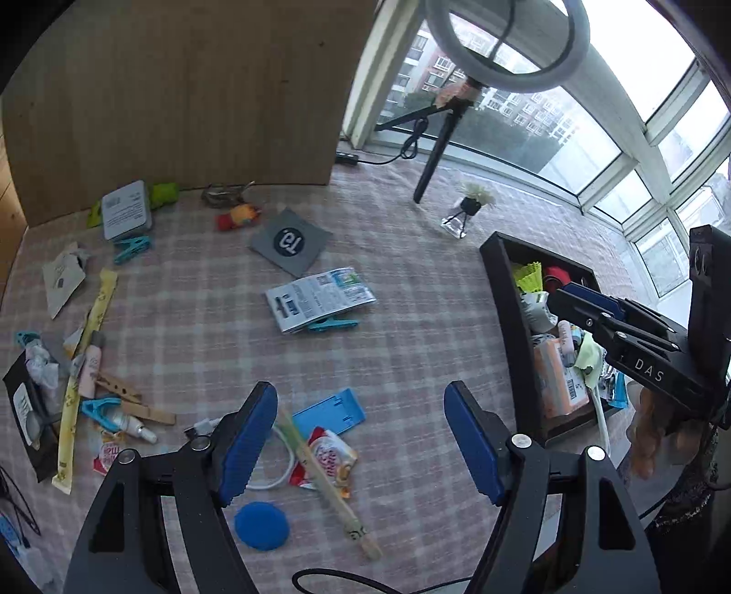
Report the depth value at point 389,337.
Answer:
309 mm
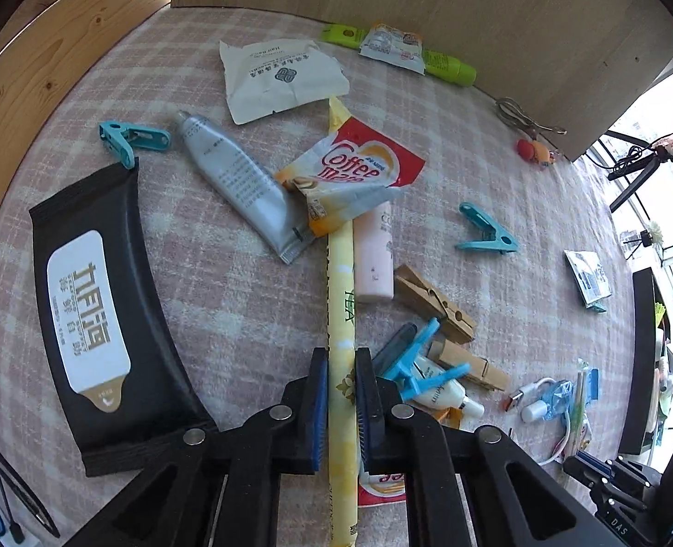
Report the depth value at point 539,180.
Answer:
225 mm
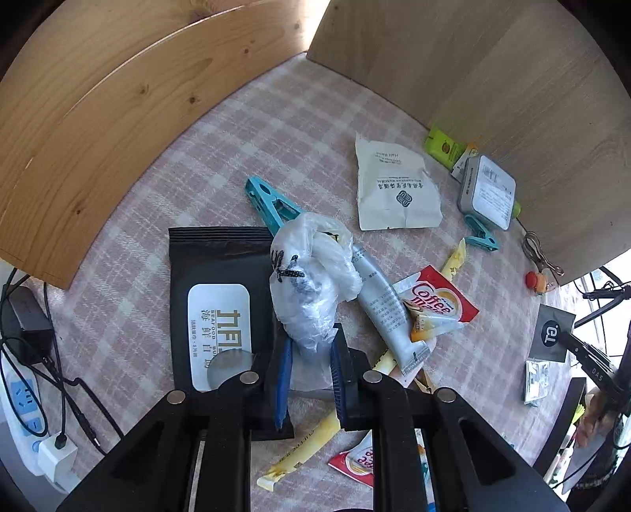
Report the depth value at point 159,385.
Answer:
129 mm
